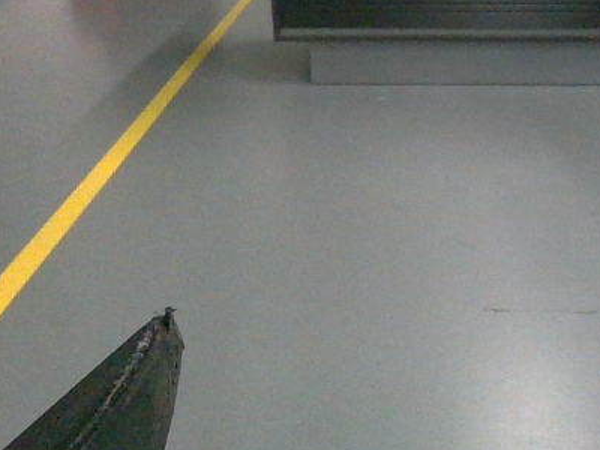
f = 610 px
Who is nearer to the camera, the point at (270, 425) or the point at (24, 254)?
the point at (270, 425)
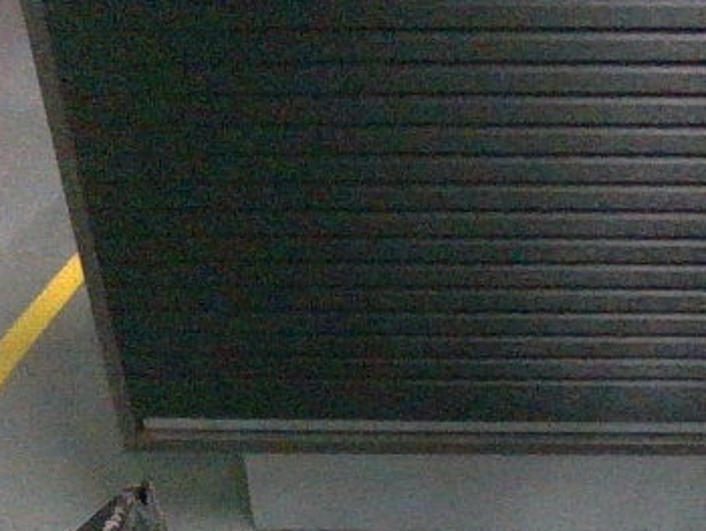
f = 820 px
Who is nearer to the camera, the point at (345, 237) or the point at (128, 427)?
the point at (345, 237)
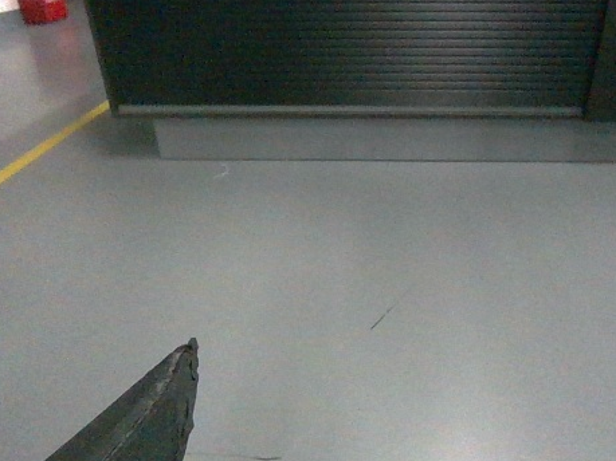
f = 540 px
Who is nearer to the camera, the point at (102, 432) or the point at (558, 109)?
the point at (102, 432)
